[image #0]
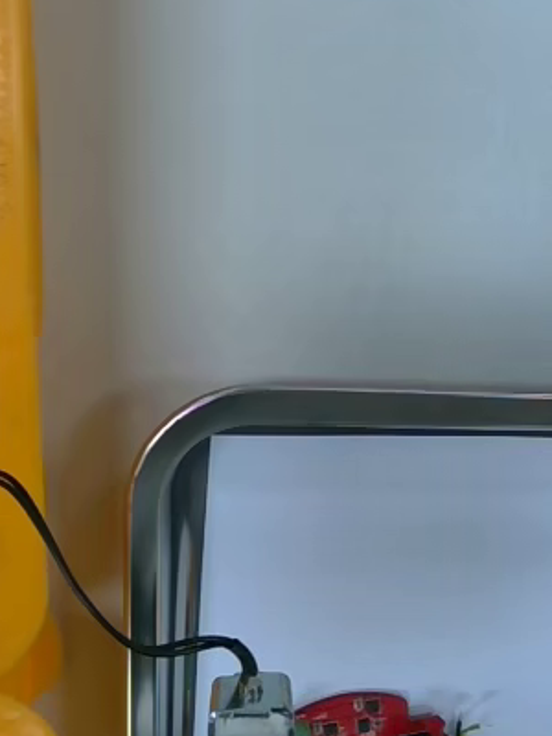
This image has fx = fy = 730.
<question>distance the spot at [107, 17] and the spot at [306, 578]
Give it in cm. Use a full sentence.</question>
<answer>The estimated distance from the spot at [306, 578] to the spot at [107, 17] is 19.6 cm.</answer>
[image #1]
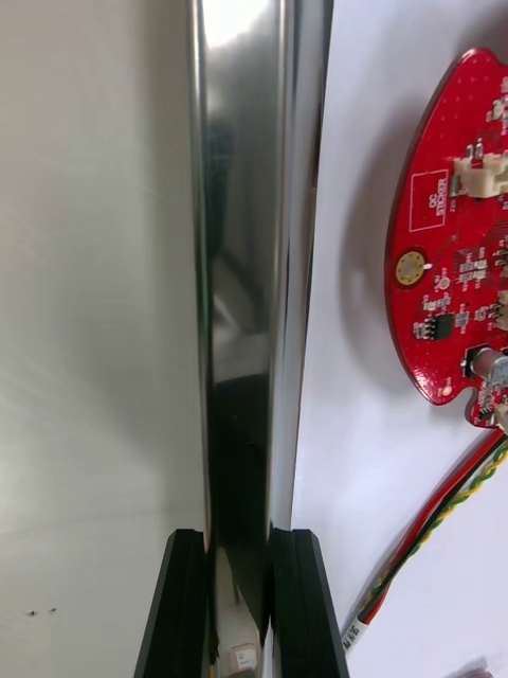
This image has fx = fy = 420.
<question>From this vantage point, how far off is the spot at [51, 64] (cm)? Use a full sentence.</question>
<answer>From where the picture was taken, the spot at [51, 64] is about 7.6 cm away.</answer>
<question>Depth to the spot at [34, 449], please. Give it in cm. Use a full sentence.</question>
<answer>From where the picture was taken, the spot at [34, 449] is about 10.7 cm away.</answer>
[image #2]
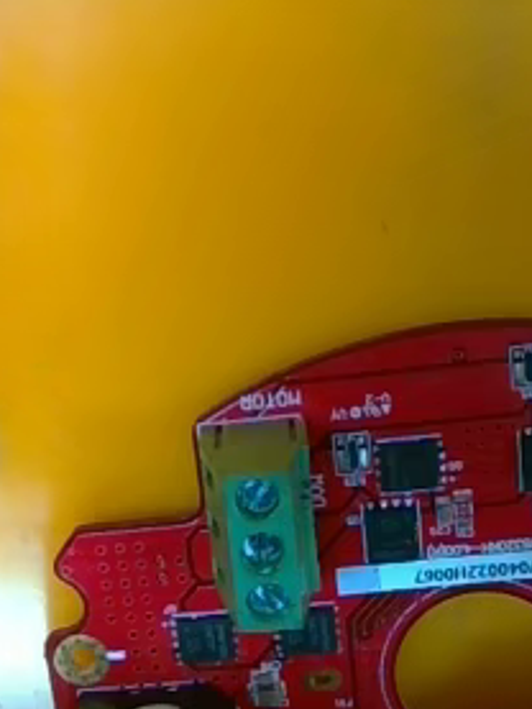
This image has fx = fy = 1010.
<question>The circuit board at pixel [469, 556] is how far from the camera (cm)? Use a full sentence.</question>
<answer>The distance between the lens and the circuit board at pixel [469, 556] is 11.2 cm.</answer>
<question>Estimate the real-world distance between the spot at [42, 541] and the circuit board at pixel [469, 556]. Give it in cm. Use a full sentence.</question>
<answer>distance from the spot at [42, 541] to the circuit board at pixel [469, 556] is roughly 4.7 cm</answer>
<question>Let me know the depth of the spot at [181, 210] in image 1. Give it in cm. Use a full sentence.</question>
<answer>The distance between the lens and the spot at [181, 210] in image 1 is 9.0 cm.</answer>
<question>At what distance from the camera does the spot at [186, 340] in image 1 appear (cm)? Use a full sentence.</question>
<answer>The z-distance from the camera to the spot at [186, 340] in image 1 is 10.1 cm.</answer>
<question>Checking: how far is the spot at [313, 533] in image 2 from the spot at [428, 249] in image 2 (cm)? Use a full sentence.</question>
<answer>Measured in 3D, the distance from the spot at [313, 533] in image 2 to the spot at [428, 249] in image 2 is 3.3 cm.</answer>
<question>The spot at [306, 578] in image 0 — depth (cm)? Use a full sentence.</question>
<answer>The depth of the spot at [306, 578] in image 0 is 26.6 cm.</answer>
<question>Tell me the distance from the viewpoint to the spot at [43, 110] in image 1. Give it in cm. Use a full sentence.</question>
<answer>The estimated depth of the spot at [43, 110] in image 1 from the camera is 7.9 cm.</answer>
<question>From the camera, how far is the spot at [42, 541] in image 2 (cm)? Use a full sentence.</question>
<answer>The image puts the spot at [42, 541] in image 2 at a depth of 11.2 cm.</answer>
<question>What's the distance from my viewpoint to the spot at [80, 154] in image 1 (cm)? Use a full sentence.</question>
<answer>The spot at [80, 154] in image 1 sits 8.2 cm from the camera.</answer>
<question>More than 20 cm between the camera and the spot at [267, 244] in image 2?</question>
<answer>no</answer>
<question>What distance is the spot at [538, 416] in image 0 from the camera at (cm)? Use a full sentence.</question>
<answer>The spot at [538, 416] in image 0 has a depth from the camera of 24.0 cm.</answer>
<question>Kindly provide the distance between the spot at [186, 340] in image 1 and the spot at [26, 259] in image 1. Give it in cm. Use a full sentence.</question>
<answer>The estimated distance from the spot at [26, 259] in image 1 to the spot at [186, 340] in image 1 is 3.9 cm.</answer>
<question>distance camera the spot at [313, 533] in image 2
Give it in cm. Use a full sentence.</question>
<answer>The spot at [313, 533] in image 2 has a depth from the camera of 11.0 cm.</answer>
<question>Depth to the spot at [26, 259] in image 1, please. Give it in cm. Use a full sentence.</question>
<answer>The z-distance from the camera to the spot at [26, 259] in image 1 is 9.0 cm.</answer>
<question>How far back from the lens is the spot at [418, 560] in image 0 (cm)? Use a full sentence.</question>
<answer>The image puts the spot at [418, 560] in image 0 at a depth of 27.4 cm.</answer>
